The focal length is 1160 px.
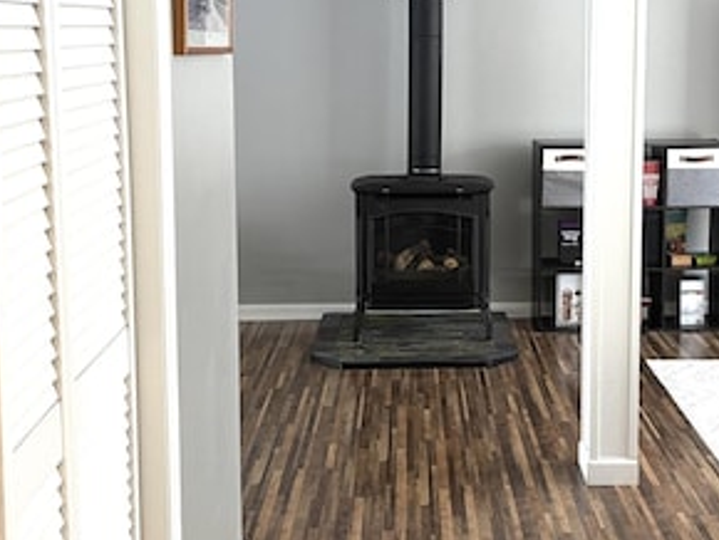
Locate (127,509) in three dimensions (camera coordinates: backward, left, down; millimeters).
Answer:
(-2078, 397, 411)

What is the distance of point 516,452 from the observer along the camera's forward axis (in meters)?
4.27

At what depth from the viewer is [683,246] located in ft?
19.7

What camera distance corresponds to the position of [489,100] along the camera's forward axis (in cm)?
612

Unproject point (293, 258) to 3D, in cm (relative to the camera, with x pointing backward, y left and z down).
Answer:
(-632, 35, -6)

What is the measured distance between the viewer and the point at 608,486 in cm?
392

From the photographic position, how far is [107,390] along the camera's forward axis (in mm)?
1926

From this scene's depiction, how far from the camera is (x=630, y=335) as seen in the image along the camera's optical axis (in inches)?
153

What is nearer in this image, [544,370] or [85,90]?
[85,90]

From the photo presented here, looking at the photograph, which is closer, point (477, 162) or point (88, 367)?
point (88, 367)

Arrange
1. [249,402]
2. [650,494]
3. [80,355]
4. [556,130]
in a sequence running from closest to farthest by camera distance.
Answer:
[80,355] → [650,494] → [249,402] → [556,130]

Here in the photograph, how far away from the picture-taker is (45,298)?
151cm

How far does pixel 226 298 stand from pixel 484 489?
1351mm

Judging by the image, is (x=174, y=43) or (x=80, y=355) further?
(x=174, y=43)

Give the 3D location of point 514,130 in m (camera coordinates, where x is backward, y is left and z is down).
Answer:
(-6.14, -0.83, -0.75)

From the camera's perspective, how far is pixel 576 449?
4.27m

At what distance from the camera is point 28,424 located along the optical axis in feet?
4.69

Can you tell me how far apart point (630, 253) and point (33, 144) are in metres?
2.75

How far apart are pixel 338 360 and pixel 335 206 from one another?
3.80 ft

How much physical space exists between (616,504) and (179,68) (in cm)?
224

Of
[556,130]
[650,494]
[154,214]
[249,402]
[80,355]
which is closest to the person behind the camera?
[80,355]

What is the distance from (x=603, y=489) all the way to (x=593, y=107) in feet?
4.22

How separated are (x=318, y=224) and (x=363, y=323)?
0.75 meters
